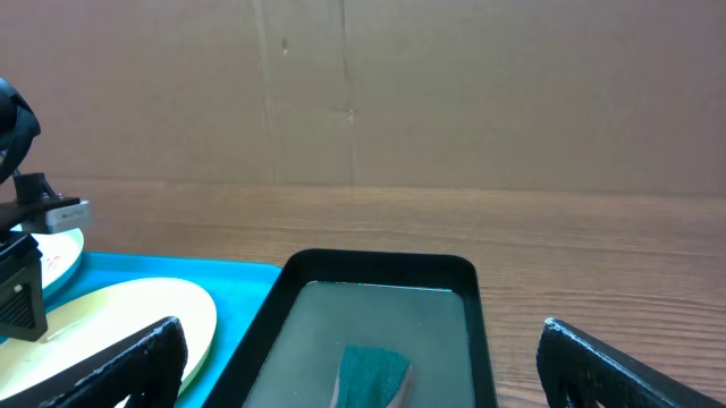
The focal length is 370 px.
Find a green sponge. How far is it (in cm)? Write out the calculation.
Pixel: (374, 381)
Edge pixels: (337, 376), (412, 376)
Size in pixels = 412 - 337 = 75 px
Actual size ~ 5.5 cm
Depth = focal length * actual size / size in pixels = 370 * 5.5 / 75 = 27.1 cm
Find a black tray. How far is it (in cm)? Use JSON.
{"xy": [394, 270], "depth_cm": 38.3}
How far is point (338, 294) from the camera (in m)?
0.384
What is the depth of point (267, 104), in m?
0.625
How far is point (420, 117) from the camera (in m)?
0.583
